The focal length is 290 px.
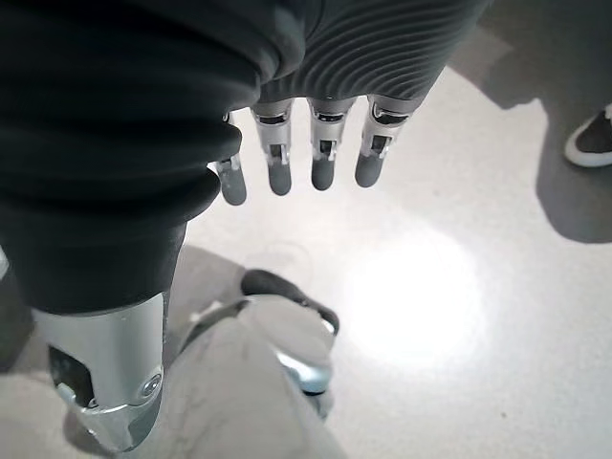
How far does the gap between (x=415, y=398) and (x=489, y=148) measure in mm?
457

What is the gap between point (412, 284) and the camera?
1.693ft

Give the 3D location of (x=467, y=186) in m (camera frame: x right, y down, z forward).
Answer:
(0.294, -0.080, 0.523)

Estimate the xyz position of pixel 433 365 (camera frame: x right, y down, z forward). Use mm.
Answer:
(226, 230, 507)

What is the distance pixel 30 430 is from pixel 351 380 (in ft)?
1.906

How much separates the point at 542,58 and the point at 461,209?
320 mm

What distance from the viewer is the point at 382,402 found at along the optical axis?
0.507 meters

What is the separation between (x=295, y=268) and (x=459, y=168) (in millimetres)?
344

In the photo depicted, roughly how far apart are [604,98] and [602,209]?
205 millimetres

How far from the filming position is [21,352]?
0.507 meters

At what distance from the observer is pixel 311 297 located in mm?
521

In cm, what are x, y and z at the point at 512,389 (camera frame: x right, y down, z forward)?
(35.7, 26.8, 49.8)

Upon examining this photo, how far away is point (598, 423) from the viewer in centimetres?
48.8

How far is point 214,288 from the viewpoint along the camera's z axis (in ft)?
1.733

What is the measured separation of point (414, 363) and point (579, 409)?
288 millimetres

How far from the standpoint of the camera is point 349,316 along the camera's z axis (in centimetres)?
51.7

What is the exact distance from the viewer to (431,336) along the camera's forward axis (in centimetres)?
50.9

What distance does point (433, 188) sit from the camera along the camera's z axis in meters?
0.526
